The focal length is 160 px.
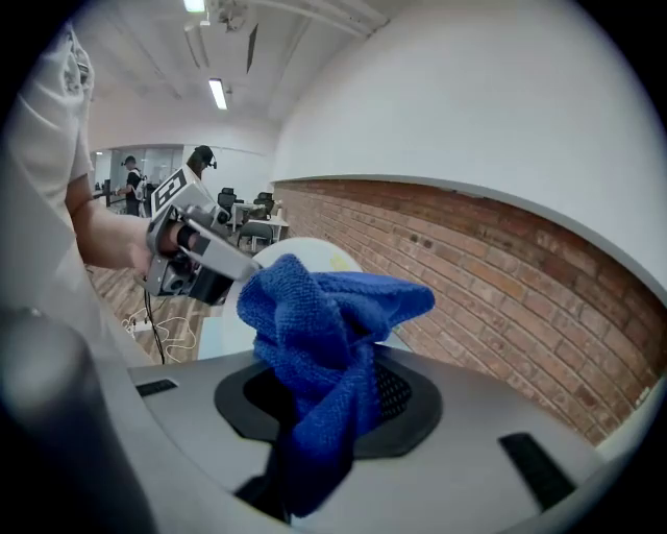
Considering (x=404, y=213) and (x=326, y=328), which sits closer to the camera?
(x=326, y=328)

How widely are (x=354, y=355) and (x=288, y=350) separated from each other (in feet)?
0.119

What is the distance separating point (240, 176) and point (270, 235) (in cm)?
282.4

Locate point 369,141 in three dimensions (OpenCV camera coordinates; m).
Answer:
(0.186, -0.634, 0.677)

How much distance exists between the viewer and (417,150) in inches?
18.34

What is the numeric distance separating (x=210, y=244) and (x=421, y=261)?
690 mm

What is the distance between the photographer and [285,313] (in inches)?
2.91

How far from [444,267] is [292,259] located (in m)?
0.631

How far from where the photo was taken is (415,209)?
63.4 cm

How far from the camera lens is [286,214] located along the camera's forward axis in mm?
2563

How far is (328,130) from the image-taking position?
1054 millimetres

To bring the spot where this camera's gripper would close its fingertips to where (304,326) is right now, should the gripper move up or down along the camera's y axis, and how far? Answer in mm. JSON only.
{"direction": "up", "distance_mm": 23}

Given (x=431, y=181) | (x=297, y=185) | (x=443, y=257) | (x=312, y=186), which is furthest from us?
(x=297, y=185)

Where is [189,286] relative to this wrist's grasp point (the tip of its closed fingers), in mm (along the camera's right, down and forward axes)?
(-180, -25, 56)

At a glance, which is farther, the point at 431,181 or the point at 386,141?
the point at 386,141

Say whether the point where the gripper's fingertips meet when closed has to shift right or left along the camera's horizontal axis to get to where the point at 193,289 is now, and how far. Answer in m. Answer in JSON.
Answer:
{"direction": "left", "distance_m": 0.174}

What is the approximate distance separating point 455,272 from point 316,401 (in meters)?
0.621

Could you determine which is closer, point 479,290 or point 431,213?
point 479,290

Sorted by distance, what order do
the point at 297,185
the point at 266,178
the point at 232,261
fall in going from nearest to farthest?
the point at 232,261
the point at 297,185
the point at 266,178

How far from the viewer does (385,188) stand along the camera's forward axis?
778 mm

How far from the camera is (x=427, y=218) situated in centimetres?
58.7

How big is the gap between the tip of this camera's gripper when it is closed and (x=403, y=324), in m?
0.695

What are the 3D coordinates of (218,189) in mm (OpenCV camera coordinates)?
(-3021, -1998, 3387)

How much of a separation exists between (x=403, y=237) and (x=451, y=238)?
221mm

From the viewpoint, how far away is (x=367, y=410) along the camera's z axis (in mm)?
64

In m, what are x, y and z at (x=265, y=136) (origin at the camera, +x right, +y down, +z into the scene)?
(-1.774, -3.375, 3.263)

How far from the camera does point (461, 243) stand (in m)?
0.475
